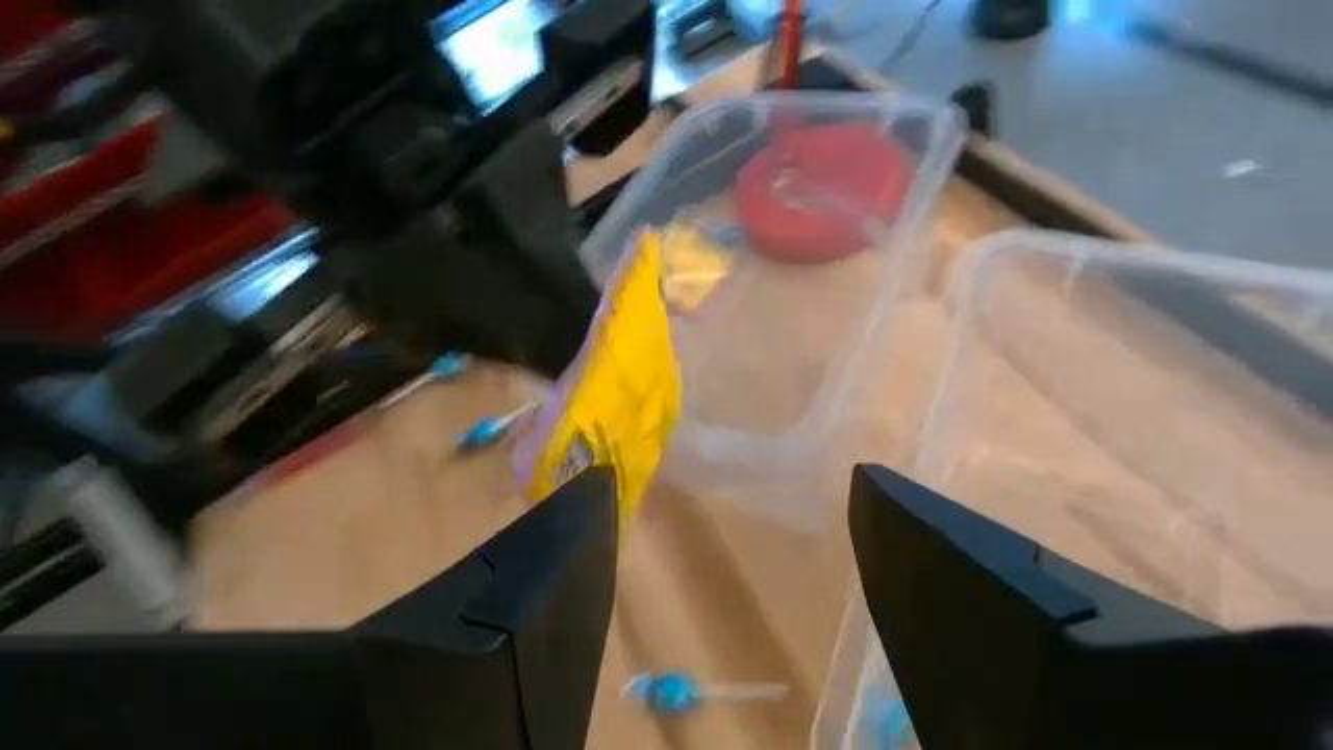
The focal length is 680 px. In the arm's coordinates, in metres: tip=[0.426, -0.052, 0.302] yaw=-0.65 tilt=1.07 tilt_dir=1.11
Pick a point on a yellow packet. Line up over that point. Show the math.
Yellow packet: pixel (609, 415)
Spot straight below the gripper: below the picture
Gap right in the picture ≈ -0.032 m
Gap up in the picture ≈ 0.031 m
Picture right, in the arm's axes = (cos(yaw), sin(yaw)) = (cos(-0.65), sin(-0.65)) = (0.796, -0.605)
Picture up, in the arm's axes = (-sin(yaw), cos(yaw)) = (0.605, 0.796)
Move = gap right · picture right + gap up · picture up = -0.032 · (0.796, -0.605) + 0.031 · (0.605, 0.796) = (-0.007, 0.044) m
New position = tip + move = (0.426, -0.052) + (-0.007, 0.044) = (0.419, -0.008) m
Length of the move = √((-0.007)² + 0.044²) = 0.045 m
Lined up before moving (within 0.02 m)? 0.045 ≥ 0.02, so no
